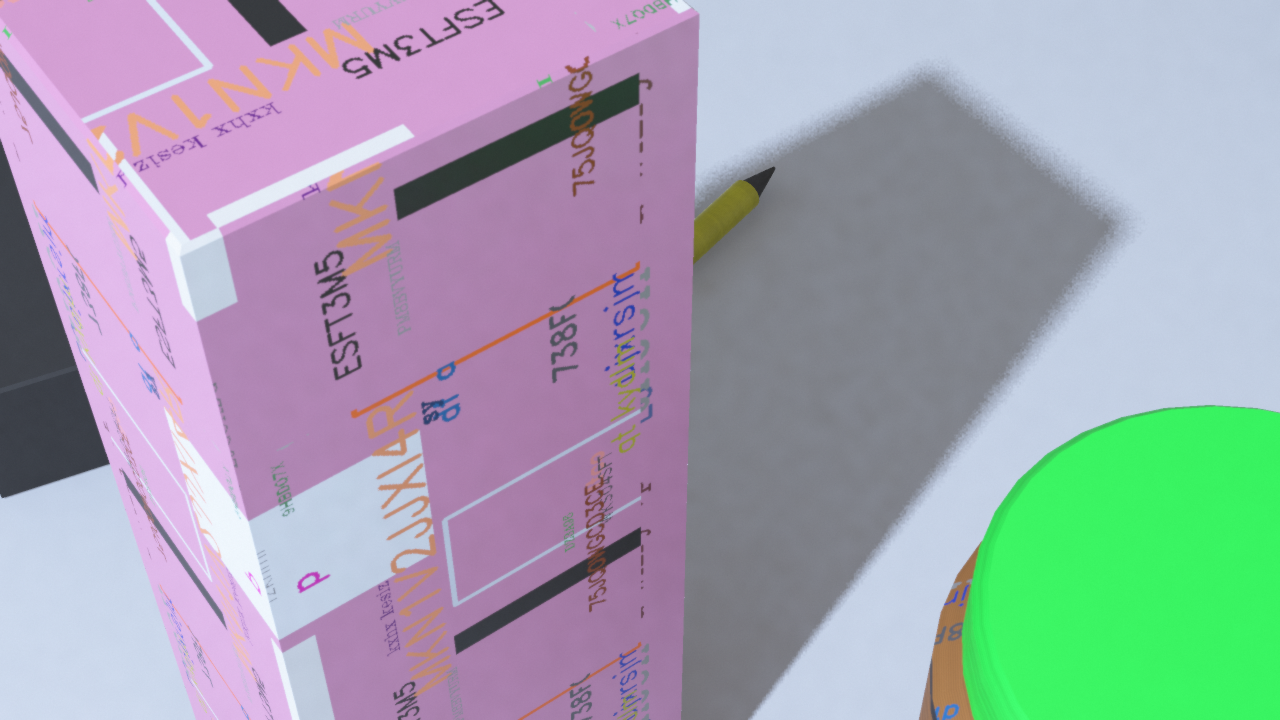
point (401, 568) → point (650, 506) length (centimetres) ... 5
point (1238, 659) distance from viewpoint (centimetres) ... 26
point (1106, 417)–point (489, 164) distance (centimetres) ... 28
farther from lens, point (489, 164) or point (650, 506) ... point (650, 506)
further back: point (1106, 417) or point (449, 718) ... point (1106, 417)
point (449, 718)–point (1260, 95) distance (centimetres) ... 34
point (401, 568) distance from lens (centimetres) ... 29
